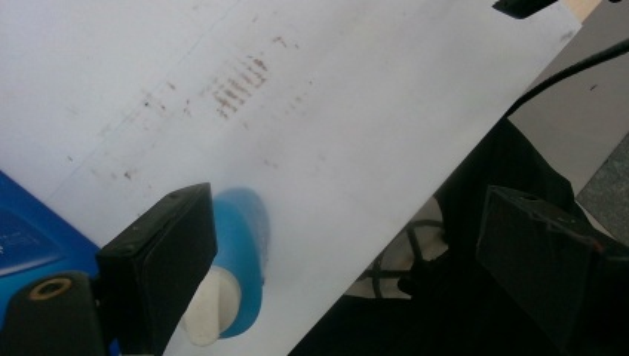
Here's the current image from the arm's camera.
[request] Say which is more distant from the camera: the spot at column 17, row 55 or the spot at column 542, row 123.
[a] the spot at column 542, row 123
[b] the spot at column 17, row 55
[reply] a
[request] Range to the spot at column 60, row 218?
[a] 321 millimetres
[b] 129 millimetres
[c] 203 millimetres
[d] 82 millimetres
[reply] a
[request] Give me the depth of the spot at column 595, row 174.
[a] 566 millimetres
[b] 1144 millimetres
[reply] b
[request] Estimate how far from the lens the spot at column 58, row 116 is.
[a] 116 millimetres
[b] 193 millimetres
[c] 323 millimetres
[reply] c
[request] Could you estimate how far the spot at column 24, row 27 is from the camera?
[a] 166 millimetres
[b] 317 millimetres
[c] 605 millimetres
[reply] b
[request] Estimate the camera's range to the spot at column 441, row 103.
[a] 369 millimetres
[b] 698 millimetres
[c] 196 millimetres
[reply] a
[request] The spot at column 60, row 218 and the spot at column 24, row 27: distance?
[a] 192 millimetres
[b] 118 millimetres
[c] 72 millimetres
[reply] a
